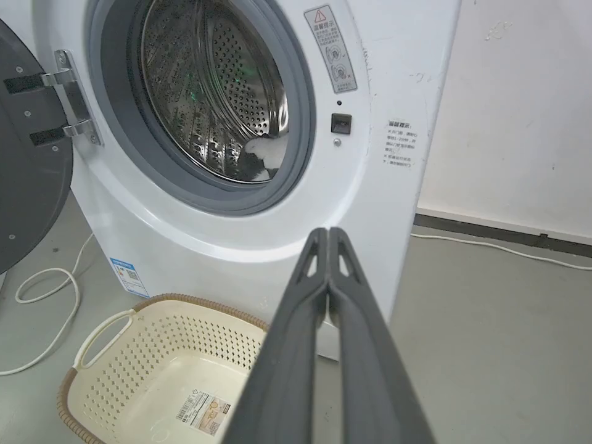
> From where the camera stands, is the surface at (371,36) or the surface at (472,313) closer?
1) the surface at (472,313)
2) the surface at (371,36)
2
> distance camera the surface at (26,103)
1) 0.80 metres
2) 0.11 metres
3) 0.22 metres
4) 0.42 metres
4
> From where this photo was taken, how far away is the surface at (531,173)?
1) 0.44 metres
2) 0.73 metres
2
